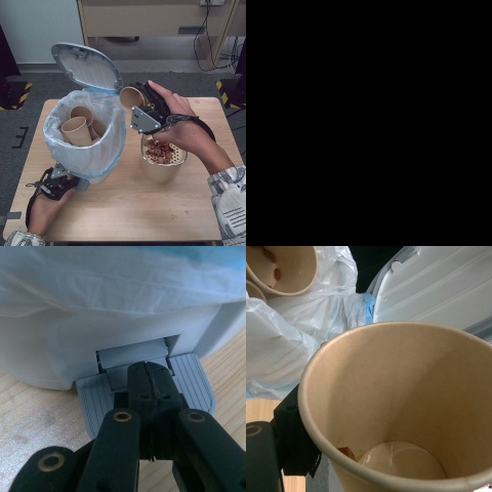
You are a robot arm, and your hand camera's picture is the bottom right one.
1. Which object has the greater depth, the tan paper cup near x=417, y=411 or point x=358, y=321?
Point x=358, y=321.
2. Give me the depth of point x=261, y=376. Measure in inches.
Roughly 6.4in.
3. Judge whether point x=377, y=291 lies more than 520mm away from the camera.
No.
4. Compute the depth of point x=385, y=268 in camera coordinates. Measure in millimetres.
Roughly 267mm.
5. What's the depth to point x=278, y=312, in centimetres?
Roughly 24.2cm.
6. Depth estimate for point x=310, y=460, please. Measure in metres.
Roughly 0.076m.
